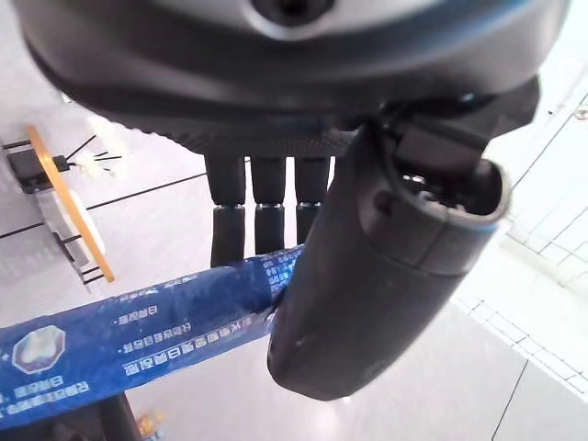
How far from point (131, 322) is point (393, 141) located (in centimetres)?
10.1

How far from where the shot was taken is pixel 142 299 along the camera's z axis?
104 mm

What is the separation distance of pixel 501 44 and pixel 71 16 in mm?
64

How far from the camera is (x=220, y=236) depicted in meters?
0.13

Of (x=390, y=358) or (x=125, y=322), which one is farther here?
(x=125, y=322)

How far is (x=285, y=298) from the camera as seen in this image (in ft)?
0.27

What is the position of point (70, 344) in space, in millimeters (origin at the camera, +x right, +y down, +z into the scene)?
(-74, 37, 92)

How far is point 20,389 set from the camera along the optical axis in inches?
3.32

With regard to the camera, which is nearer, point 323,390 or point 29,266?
point 323,390

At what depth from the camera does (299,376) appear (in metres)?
0.09

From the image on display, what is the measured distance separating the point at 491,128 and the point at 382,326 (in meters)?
0.04

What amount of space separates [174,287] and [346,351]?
0.07 meters

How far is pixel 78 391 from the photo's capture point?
0.09 m

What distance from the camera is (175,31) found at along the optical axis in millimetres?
40

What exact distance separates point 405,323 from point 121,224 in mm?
761

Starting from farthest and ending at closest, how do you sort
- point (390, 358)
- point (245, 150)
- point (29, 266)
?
point (29, 266), point (245, 150), point (390, 358)

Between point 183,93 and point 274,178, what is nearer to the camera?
point 183,93

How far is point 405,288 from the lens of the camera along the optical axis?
5.6 centimetres

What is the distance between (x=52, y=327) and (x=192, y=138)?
3.28 inches

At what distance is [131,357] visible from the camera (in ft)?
0.32

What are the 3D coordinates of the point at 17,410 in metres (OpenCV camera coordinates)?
(-0.085, 0.054, 0.084)

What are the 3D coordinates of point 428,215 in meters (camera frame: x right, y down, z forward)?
(0.023, -0.003, 0.048)

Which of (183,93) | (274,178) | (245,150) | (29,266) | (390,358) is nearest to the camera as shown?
(183,93)
